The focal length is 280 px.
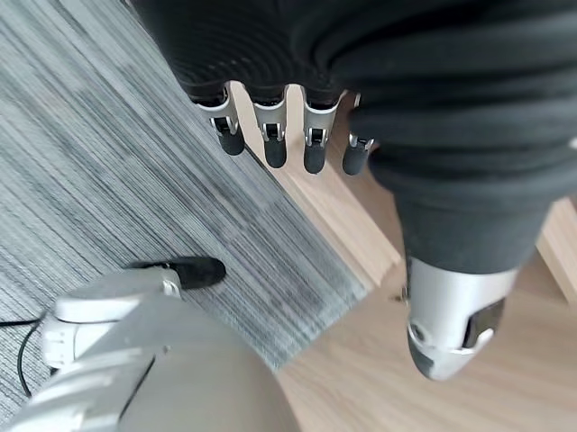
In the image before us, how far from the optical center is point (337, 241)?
2.219 ft

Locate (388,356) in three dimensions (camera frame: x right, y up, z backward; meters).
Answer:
(0.182, -0.246, -0.559)

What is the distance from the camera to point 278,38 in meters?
0.063

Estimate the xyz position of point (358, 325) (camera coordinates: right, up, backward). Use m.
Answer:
(0.151, -0.224, -0.680)

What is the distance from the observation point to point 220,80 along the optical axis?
0.086m

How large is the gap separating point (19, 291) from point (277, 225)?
471 millimetres

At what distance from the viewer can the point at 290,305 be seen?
0.660 m

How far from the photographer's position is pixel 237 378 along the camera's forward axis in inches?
6.61

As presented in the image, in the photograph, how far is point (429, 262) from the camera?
0.066 metres

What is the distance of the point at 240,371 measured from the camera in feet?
0.570

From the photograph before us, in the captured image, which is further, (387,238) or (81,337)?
(387,238)

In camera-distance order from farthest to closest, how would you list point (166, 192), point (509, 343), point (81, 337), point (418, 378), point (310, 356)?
point (310, 356), point (166, 192), point (418, 378), point (509, 343), point (81, 337)

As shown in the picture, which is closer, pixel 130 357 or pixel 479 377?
pixel 130 357

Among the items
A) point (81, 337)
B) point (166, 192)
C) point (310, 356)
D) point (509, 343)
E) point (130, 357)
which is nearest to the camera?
point (130, 357)

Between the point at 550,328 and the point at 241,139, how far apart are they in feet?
1.533

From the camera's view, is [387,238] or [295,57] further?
[387,238]

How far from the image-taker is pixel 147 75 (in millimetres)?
571

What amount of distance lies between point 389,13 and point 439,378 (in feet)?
0.320

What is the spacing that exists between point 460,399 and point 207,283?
1.551 ft

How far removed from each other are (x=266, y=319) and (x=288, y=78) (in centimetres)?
60.6

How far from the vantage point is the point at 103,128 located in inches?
20.95

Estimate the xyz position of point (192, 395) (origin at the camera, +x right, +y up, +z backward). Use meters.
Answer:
(-0.054, -0.086, -0.148)

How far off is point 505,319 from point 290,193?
463 mm
